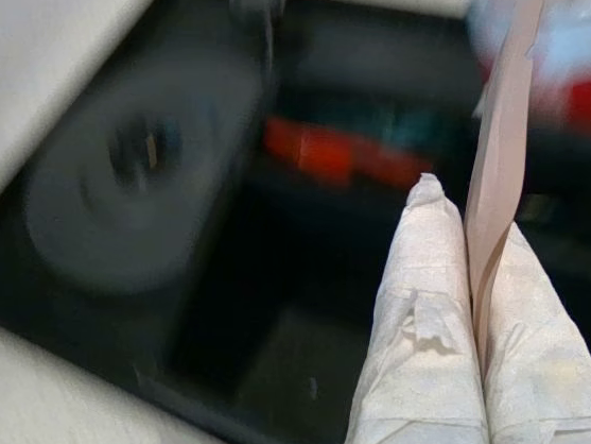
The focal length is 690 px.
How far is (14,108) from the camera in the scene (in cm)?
50.3

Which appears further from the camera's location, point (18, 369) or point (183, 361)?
point (18, 369)

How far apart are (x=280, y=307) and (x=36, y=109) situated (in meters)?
0.266

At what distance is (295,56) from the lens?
0.419 metres

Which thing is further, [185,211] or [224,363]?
[185,211]

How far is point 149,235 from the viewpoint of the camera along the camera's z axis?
359mm

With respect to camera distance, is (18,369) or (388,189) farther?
(18,369)

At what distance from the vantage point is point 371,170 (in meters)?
0.253

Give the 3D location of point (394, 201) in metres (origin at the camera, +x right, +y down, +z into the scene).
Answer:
(0.035, -0.007, 0.242)

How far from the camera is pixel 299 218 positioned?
0.908ft

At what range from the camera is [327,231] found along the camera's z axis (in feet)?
0.895

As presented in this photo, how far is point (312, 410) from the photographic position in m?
0.296

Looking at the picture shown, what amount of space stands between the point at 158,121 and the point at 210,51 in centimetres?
6.5

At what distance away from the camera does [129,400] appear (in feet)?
1.094

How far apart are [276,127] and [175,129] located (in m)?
0.132

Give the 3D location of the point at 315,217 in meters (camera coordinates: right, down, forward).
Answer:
(0.009, -0.001, 0.269)

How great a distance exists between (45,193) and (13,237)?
0.038 meters
